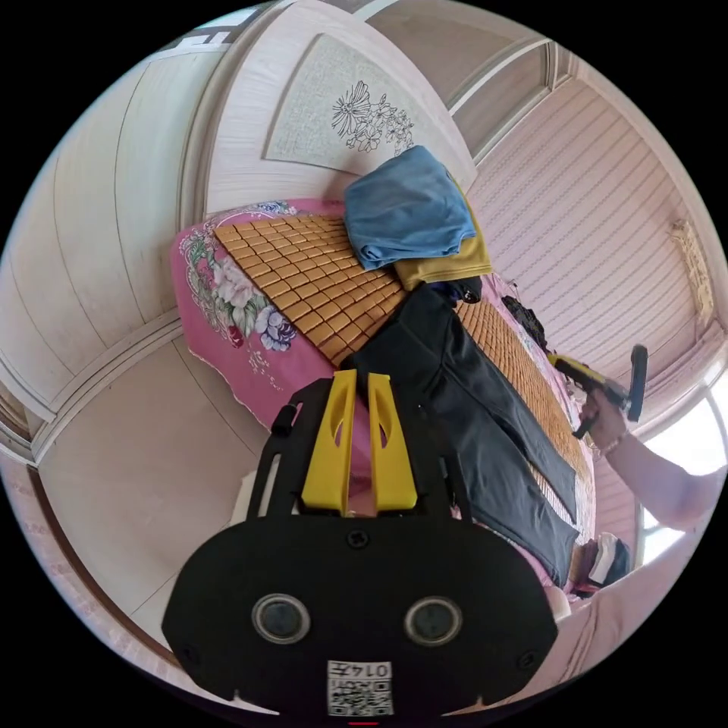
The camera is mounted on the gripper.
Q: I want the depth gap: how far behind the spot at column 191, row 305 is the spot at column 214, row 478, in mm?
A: Estimated 177 mm.
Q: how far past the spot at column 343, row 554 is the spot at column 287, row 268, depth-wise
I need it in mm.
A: Looks like 321 mm.
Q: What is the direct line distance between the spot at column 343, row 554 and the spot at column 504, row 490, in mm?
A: It comes to 491 mm.
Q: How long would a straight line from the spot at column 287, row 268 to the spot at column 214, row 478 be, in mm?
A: Approximately 727 mm.
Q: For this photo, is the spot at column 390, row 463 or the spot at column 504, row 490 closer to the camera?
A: The spot at column 390, row 463 is closer.
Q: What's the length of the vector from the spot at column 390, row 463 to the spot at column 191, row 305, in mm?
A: That's roughly 588 mm.
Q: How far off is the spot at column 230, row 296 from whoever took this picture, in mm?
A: It's 316 mm away.
